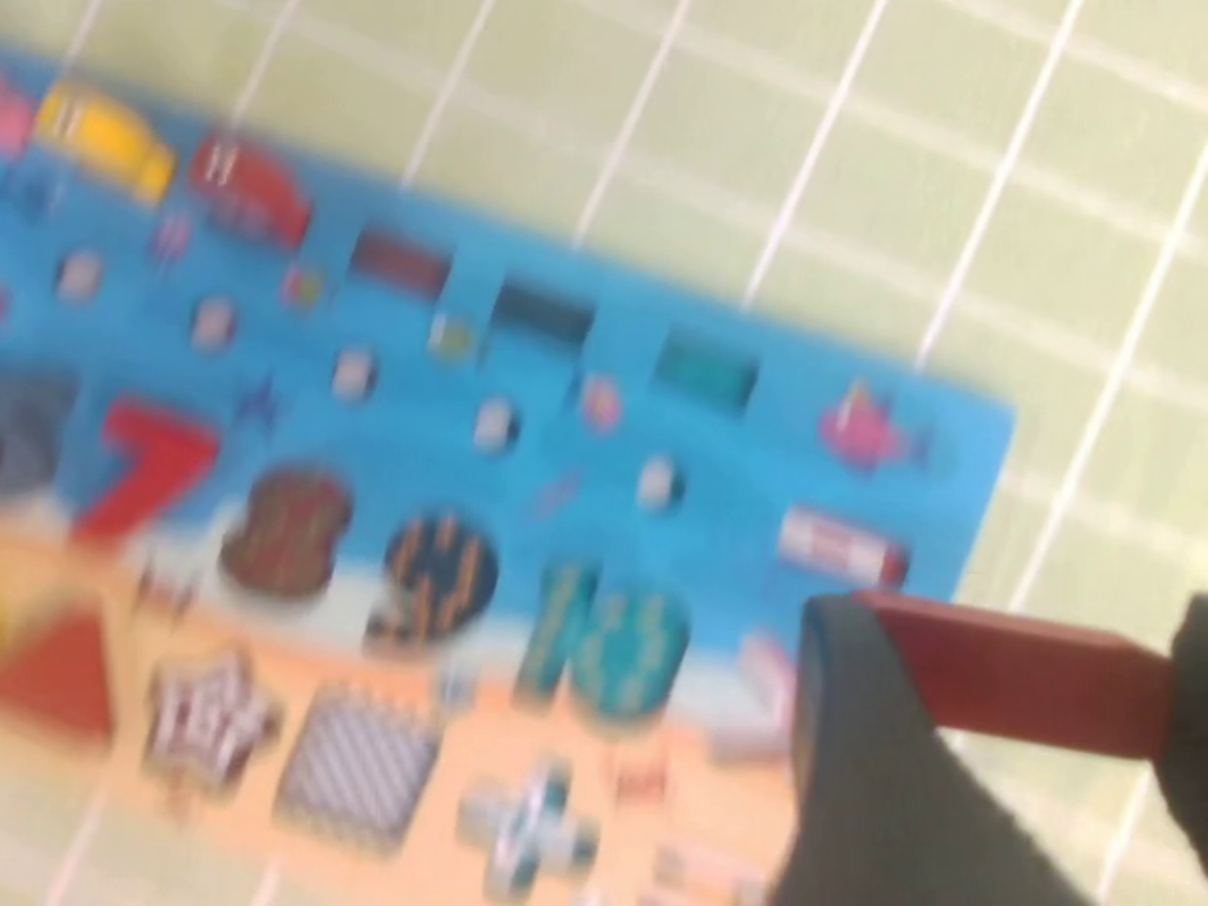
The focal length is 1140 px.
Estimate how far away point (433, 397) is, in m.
0.304
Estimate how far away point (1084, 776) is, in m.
0.297
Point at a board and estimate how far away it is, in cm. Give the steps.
Position in the image: (450, 514)
Opposite edges: (285, 859), (512, 227)
Size in the image = √((512 - 285)² + (859 - 227)²) = 672 px
Real size ≈ 17.6 cm
Depth = focal length · real size / size in the image = 1140 · 17.6 / 672 = 29.9 cm
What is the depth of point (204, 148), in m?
0.310
